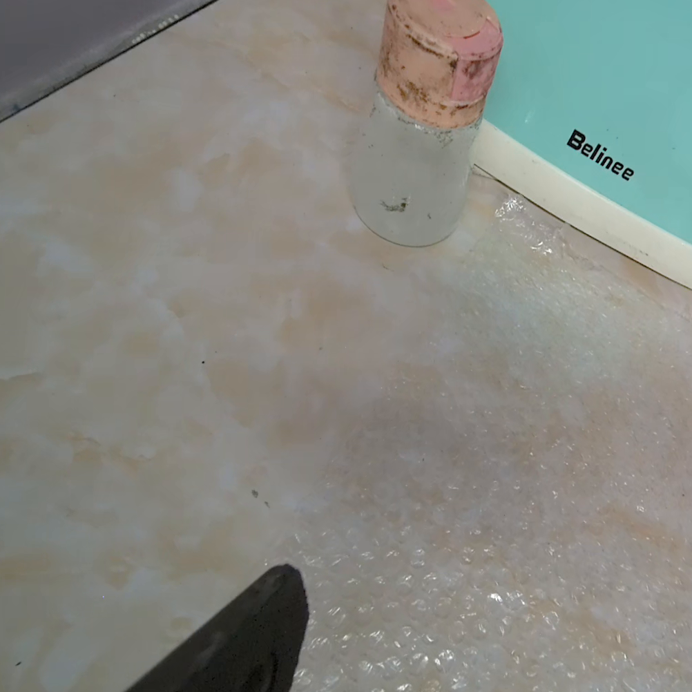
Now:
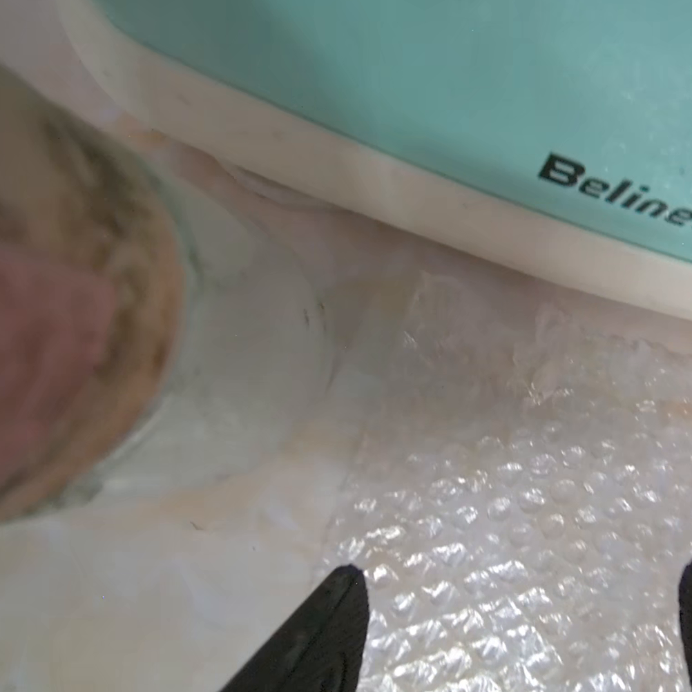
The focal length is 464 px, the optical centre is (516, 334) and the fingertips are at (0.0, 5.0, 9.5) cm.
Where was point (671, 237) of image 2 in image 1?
[612, 182]
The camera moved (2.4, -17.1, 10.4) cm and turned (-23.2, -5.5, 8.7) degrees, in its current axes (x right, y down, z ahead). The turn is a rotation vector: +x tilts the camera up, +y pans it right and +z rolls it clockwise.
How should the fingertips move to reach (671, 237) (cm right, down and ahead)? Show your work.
Same point in image 1: (612, 182)
Lens distortion: small, but non-square pixels can throw off triangulation
Estimated depth: about 10.5 cm
Right of the camera = (x - centre x) * depth / focal length = (671 - 516) * 10.5 / 464 = 3.5 cm
Down from the camera = (y - centre y) * depth / focal length = (237 - 334) * 10.5 / 464 = -2.2 cm
Offset = (right, down, depth) - fingertips = (3.5, -2.2, 10.5) - (0.0, 5.0, 9.5) = (3.5, -7.2, 1.0) cm
Between the fingers? no
